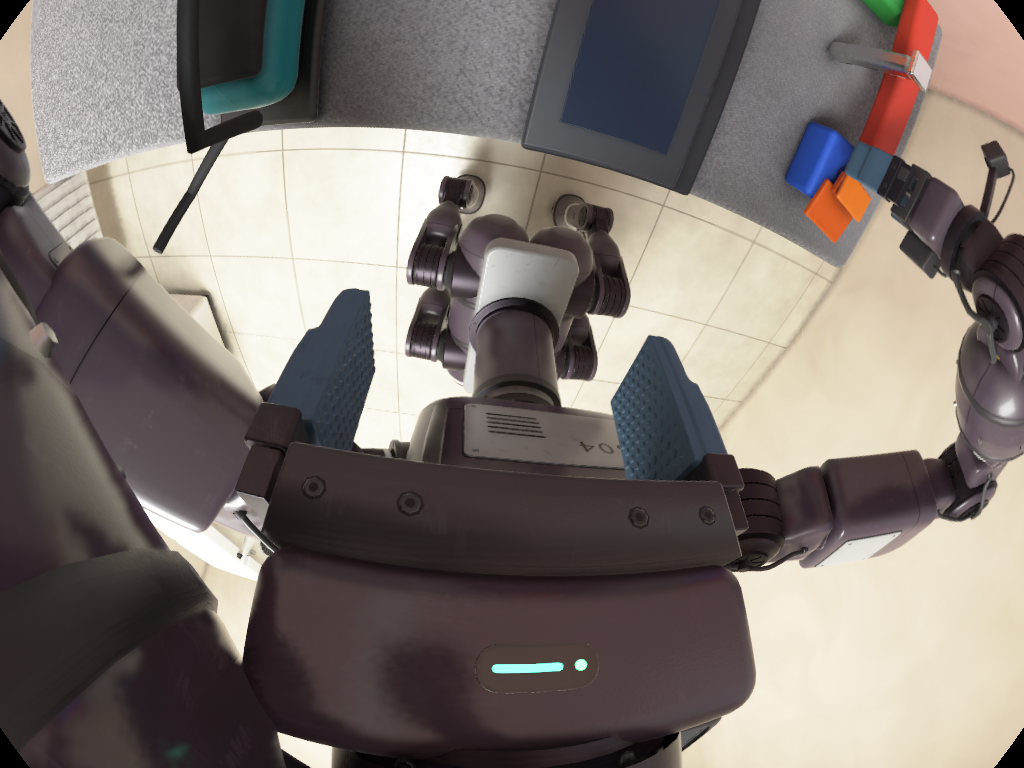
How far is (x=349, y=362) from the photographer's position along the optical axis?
100 mm

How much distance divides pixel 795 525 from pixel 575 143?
1.484 feet

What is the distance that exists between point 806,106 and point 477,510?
48.1 centimetres

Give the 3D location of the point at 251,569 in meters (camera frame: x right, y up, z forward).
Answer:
(-1.673, -1.191, 1.766)

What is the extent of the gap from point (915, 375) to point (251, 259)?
2737mm

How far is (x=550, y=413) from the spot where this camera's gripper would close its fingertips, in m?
0.314

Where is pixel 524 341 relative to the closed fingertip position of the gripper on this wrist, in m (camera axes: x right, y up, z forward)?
(0.025, 0.066, 0.541)

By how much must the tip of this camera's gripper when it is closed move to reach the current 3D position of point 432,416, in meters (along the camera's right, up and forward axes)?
(-0.076, -0.043, 0.229)

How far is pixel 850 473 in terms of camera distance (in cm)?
29.4

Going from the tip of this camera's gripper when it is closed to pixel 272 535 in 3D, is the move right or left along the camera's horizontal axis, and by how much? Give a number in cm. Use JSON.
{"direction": "left", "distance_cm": 3.8}

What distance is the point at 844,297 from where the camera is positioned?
3.997 feet

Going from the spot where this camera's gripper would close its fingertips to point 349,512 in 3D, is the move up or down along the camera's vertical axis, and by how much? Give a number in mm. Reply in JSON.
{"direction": "down", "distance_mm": 33}

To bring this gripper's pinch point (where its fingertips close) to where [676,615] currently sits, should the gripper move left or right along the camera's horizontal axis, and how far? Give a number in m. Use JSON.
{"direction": "right", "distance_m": 0.031}

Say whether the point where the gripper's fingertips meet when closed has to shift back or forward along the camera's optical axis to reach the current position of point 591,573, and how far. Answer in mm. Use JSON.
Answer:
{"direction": "back", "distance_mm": 72}

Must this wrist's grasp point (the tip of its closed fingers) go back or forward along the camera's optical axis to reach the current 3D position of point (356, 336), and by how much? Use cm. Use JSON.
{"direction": "back", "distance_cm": 2.8}

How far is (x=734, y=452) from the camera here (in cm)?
194.2

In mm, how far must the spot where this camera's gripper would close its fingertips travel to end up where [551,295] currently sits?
632

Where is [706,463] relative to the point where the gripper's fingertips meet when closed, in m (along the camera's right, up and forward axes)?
(0.054, -0.033, -0.043)

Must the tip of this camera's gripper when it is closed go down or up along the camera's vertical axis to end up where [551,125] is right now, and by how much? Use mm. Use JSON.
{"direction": "up", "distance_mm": 214}

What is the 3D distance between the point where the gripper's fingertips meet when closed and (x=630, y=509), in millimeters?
77
